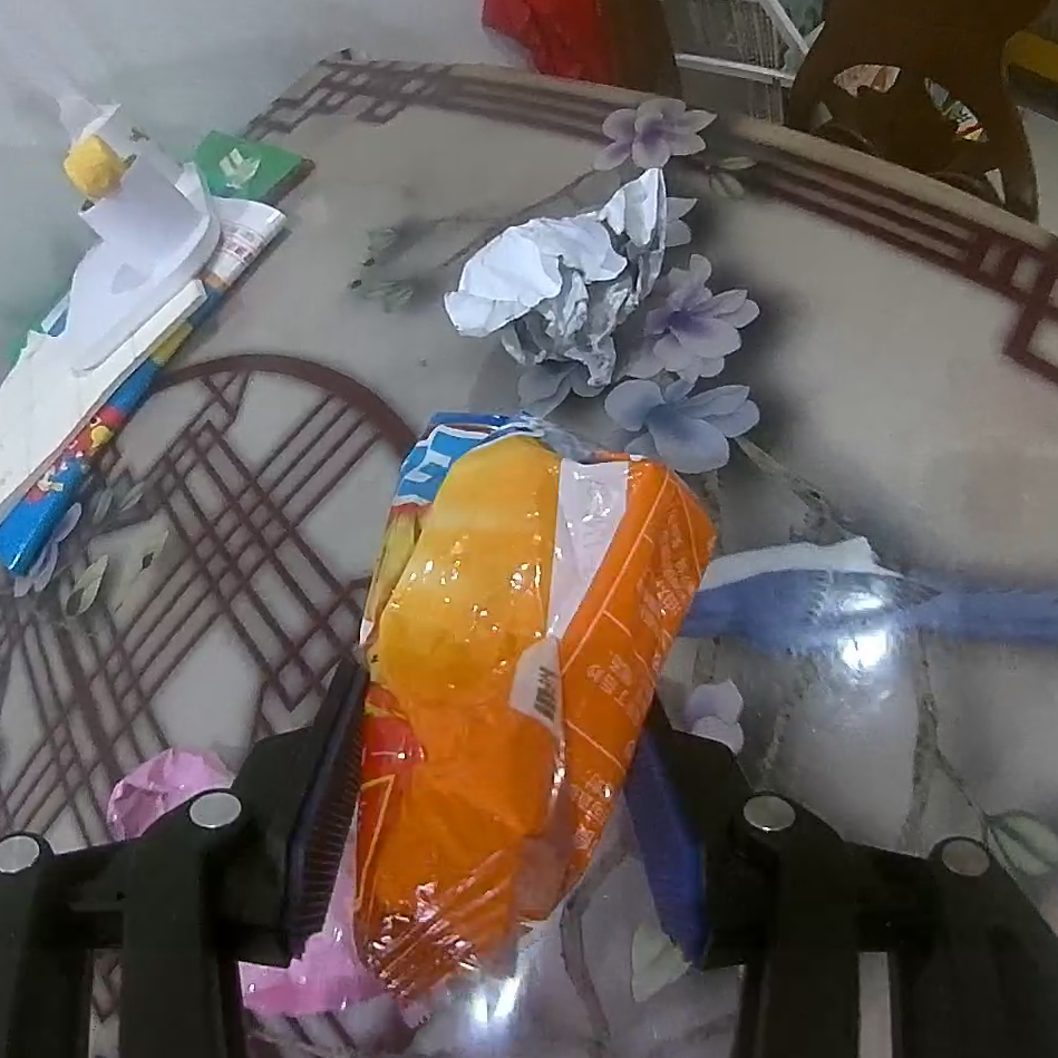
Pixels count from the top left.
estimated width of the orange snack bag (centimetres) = 4.3
